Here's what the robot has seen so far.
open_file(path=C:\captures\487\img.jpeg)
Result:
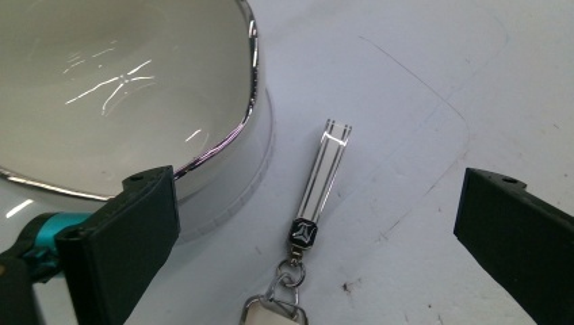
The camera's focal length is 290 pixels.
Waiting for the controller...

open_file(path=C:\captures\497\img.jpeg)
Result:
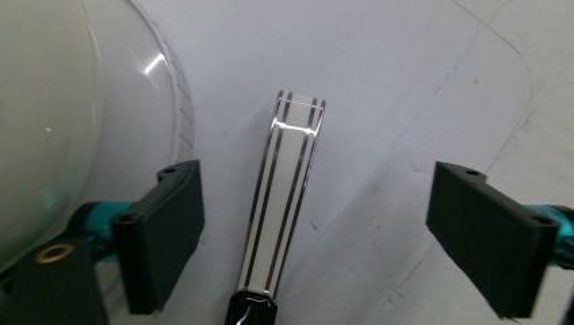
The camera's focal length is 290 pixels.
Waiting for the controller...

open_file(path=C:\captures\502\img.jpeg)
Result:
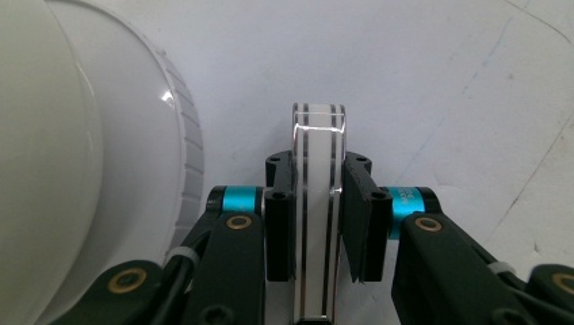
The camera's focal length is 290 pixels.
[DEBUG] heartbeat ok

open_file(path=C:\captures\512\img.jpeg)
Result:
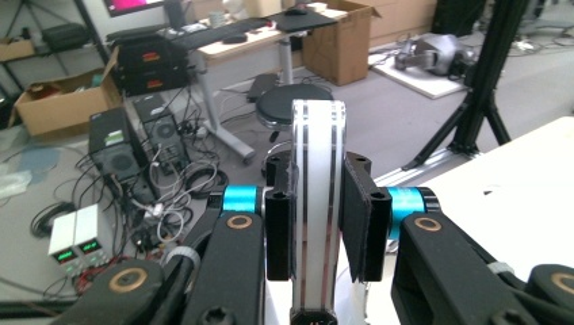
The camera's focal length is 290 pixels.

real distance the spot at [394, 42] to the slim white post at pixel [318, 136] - 332 centimetres
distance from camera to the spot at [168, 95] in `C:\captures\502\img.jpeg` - 11 centimetres
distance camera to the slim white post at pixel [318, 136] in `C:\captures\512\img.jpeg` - 8 centimetres
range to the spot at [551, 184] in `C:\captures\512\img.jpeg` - 46 centimetres
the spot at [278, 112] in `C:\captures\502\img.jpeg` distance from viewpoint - 12 centimetres
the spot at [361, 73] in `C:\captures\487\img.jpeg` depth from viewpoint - 25 centimetres
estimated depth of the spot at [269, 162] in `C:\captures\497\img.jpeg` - 10 centimetres
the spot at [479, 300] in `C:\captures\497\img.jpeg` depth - 11 centimetres
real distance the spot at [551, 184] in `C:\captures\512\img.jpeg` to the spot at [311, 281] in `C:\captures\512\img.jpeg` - 56 centimetres
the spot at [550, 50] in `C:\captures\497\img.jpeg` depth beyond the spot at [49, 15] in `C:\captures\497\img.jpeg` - 3 centimetres
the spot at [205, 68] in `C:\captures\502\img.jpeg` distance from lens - 13 centimetres
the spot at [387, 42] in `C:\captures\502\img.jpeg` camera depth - 12 centimetres
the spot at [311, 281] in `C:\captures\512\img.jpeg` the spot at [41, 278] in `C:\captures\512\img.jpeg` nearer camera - The spot at [311, 281] in `C:\captures\512\img.jpeg`
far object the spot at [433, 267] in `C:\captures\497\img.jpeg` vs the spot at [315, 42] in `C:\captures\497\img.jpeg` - The spot at [315, 42] in `C:\captures\497\img.jpeg`
